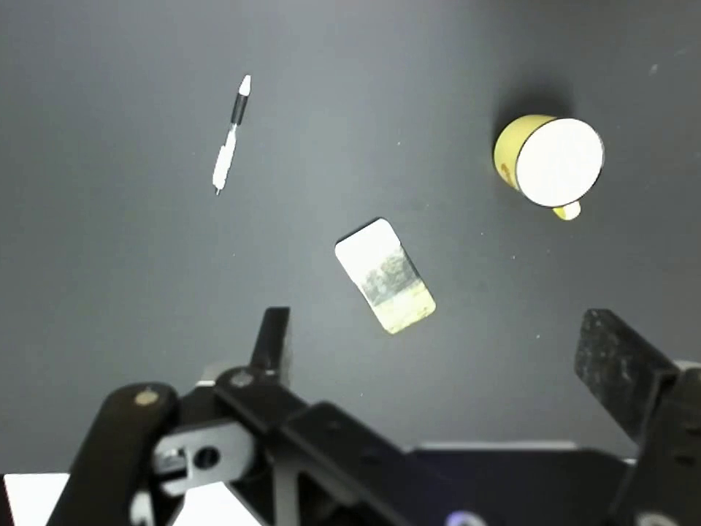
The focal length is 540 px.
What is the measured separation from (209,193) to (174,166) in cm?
4.9

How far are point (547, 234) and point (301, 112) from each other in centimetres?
34.6

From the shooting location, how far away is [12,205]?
612 millimetres

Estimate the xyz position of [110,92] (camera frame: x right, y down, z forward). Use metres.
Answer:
(-0.262, -0.186, 0.580)

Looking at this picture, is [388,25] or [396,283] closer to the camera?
[388,25]

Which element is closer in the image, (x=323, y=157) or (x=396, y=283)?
(x=323, y=157)

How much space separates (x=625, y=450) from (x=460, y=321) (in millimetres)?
362

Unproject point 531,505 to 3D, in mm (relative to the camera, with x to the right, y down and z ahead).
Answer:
(28, 38, 84)

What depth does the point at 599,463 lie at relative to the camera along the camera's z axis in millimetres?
93

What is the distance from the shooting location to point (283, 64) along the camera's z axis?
0.589 meters

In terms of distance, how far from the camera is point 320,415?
0.309 feet

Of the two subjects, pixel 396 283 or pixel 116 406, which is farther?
pixel 396 283

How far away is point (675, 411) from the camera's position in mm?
98

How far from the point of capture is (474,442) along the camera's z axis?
798mm

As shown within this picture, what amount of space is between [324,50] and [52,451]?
645 mm

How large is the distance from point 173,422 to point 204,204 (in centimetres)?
55.7

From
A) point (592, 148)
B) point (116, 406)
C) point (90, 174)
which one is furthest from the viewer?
point (90, 174)

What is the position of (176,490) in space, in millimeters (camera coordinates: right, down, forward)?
(-36, 48, 111)

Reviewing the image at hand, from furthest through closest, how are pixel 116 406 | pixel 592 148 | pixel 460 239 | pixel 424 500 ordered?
pixel 460 239, pixel 592 148, pixel 116 406, pixel 424 500

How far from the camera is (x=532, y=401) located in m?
0.783

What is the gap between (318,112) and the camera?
2.003 ft

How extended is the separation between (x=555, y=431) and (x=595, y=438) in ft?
0.222

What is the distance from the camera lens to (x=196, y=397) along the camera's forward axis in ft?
0.379
